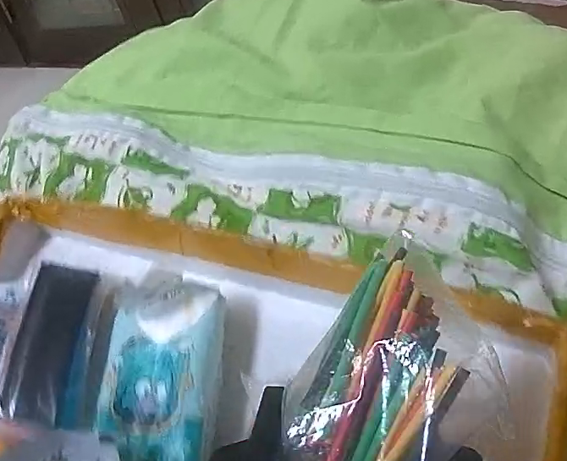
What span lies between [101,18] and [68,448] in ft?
4.822

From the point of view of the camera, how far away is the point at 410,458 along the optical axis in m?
0.083

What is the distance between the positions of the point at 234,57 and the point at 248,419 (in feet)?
0.662

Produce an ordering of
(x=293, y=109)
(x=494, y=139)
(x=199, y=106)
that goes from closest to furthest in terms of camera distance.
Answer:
1. (x=494, y=139)
2. (x=293, y=109)
3. (x=199, y=106)

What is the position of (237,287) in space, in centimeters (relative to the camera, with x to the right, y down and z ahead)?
(-2.1, 2.5, 23.2)

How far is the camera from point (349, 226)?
0.212m

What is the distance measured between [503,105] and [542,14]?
0.672ft

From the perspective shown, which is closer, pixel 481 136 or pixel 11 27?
pixel 481 136

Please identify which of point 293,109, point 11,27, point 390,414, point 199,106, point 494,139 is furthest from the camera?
point 11,27

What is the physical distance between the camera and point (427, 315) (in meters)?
0.092

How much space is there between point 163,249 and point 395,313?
6.48 inches

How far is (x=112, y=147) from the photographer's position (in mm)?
289

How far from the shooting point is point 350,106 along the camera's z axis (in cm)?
24.7

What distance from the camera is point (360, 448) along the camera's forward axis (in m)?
0.087

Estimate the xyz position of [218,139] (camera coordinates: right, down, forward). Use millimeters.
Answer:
(-35, -48, 273)

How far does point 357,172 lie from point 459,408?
143 mm

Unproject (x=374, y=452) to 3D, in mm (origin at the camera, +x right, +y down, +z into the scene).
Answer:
(16, 39, 86)

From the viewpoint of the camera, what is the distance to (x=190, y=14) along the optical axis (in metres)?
1.184

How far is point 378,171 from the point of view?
213 millimetres

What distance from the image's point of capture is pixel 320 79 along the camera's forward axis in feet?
0.869

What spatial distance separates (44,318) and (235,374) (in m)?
0.095

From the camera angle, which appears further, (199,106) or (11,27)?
(11,27)
